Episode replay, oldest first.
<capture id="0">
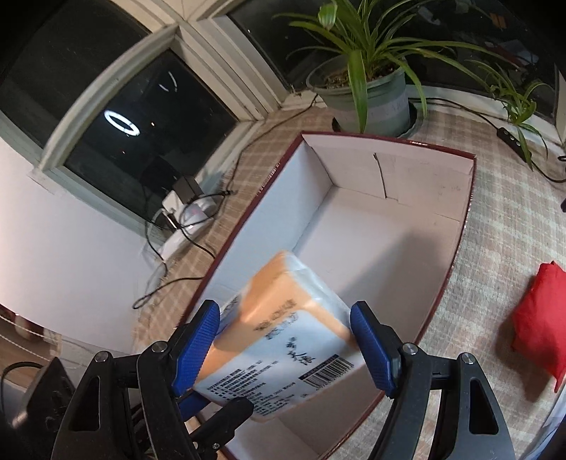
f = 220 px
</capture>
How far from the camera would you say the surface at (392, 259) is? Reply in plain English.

The surface at (392, 259) appears at a camera distance of 214 millimetres.

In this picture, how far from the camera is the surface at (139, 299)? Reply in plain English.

The camera is separated from the surface at (139, 299) by 405 millimetres.

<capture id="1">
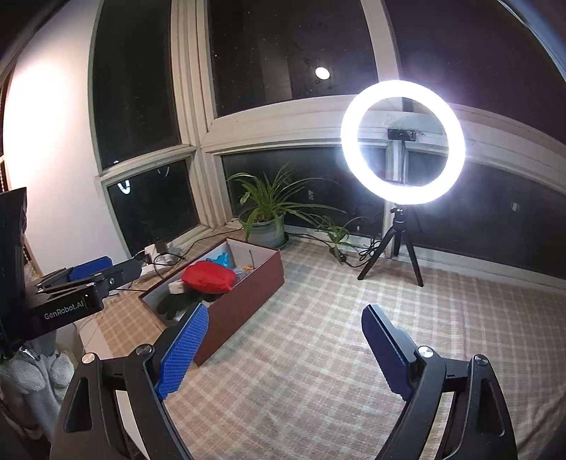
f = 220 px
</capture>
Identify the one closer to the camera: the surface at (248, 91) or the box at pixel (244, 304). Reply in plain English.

Measured from the camera, the closer of the surface at (248, 91) and the box at pixel (244, 304) is the box at pixel (244, 304).

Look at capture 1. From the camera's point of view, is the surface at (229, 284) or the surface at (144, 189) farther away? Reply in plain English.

Measured from the camera, the farther of the surface at (144, 189) and the surface at (229, 284) is the surface at (144, 189).

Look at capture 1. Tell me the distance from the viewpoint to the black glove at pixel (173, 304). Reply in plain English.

Looking through the camera, the black glove at pixel (173, 304) is about 406 millimetres away.

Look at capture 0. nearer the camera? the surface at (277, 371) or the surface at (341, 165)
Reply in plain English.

Comparing the surface at (277, 371) and the surface at (341, 165), the smaller distance from the camera belongs to the surface at (277, 371).

